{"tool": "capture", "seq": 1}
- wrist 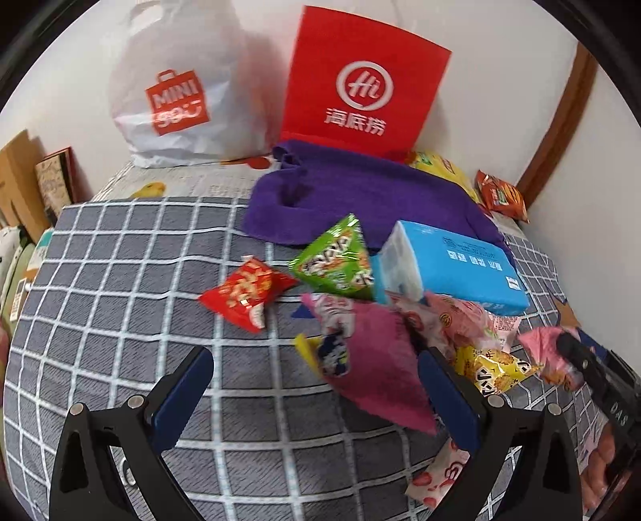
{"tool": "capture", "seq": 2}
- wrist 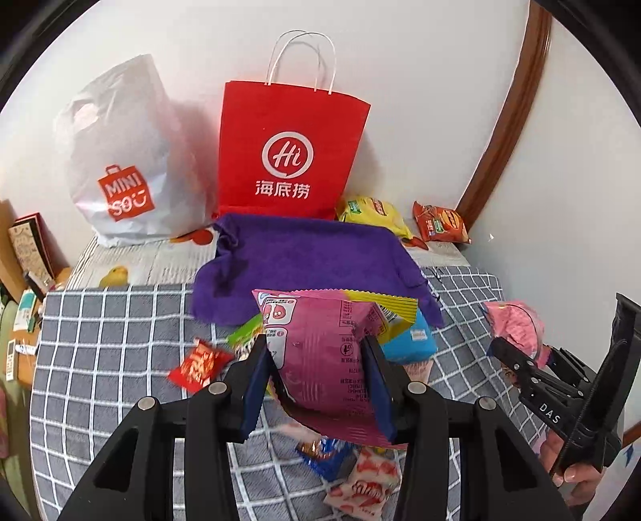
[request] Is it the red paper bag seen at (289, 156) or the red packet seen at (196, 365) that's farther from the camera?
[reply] The red paper bag.
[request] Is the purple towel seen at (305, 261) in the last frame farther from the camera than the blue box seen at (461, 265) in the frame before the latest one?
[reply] Yes.
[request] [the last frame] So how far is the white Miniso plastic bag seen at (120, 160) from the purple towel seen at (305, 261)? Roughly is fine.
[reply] 34 cm.
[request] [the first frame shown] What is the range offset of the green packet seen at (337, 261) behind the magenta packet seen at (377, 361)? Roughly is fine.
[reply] 6 cm.
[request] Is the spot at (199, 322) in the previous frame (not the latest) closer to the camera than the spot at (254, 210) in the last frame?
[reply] Yes.
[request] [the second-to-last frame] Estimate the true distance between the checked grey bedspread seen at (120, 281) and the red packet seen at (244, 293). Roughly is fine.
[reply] 13 cm.
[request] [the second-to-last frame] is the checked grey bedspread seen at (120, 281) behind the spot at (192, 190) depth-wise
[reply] No.
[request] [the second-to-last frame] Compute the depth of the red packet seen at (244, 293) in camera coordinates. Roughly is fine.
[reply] 18 cm.
